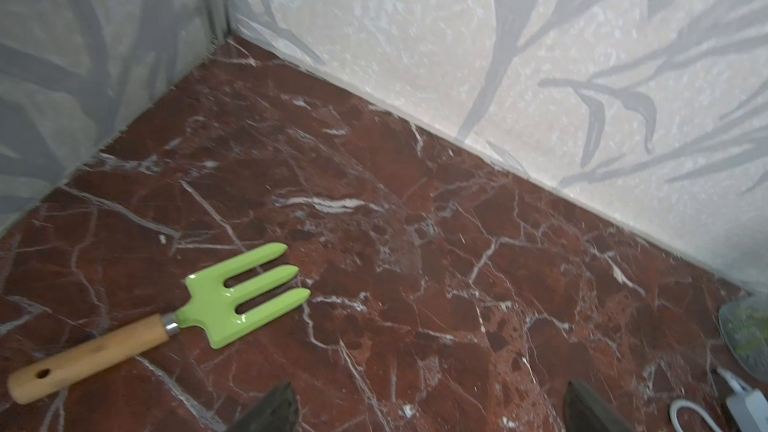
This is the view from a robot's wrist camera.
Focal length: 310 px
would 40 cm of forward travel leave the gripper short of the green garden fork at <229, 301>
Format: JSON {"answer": false}
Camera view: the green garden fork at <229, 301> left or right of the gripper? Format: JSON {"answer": "left"}
